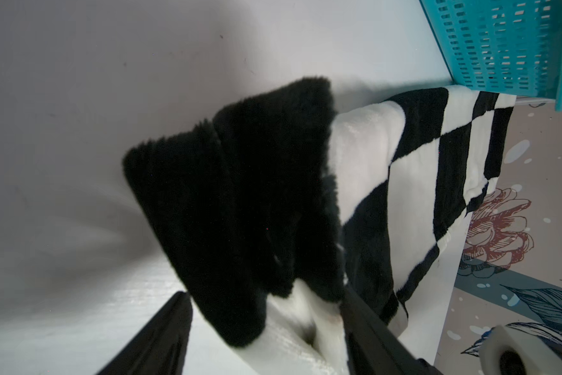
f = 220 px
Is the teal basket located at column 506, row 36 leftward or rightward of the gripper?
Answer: right
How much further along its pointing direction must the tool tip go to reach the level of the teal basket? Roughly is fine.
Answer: 19 cm
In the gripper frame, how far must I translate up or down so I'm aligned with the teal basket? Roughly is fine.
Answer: 11 cm up
